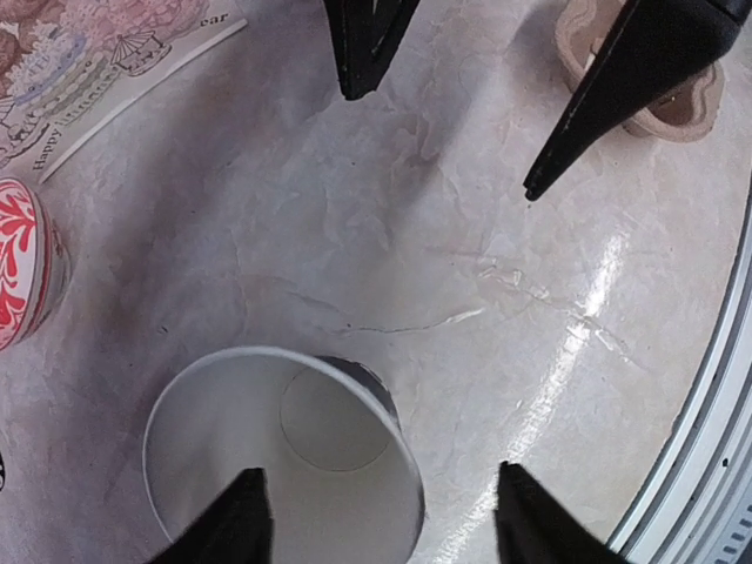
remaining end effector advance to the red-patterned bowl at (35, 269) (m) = 0.107
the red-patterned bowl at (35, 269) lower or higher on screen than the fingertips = higher
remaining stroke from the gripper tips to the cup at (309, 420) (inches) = 3.9
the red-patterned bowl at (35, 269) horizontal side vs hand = left
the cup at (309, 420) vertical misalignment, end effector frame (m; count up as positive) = -0.074
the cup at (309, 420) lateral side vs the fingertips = left
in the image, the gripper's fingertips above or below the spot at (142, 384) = below
